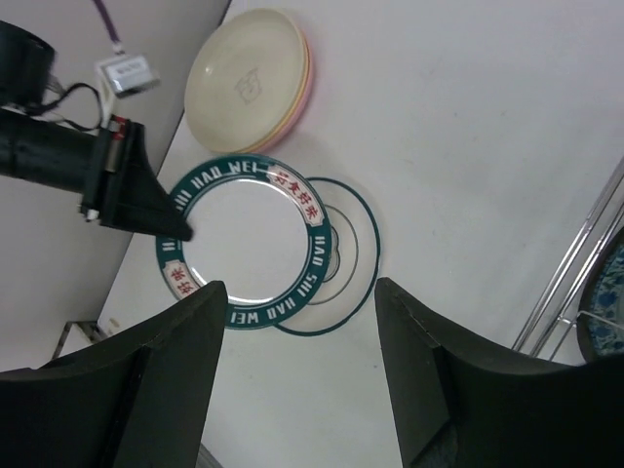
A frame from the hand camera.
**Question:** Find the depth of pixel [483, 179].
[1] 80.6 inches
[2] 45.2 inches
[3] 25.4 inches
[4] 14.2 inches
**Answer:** [4]

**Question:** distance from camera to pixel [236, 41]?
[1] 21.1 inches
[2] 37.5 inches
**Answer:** [1]

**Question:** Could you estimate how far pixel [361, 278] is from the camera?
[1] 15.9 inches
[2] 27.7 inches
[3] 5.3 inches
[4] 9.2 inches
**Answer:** [1]

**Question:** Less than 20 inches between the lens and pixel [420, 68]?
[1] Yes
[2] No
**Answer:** [1]

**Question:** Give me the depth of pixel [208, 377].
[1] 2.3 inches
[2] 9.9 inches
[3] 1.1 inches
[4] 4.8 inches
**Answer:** [4]

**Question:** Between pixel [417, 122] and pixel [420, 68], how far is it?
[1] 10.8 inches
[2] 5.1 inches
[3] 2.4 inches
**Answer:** [3]

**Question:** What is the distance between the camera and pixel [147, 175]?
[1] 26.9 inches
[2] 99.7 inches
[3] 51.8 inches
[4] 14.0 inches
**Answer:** [4]

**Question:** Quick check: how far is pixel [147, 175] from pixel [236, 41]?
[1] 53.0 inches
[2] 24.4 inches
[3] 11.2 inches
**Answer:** [3]

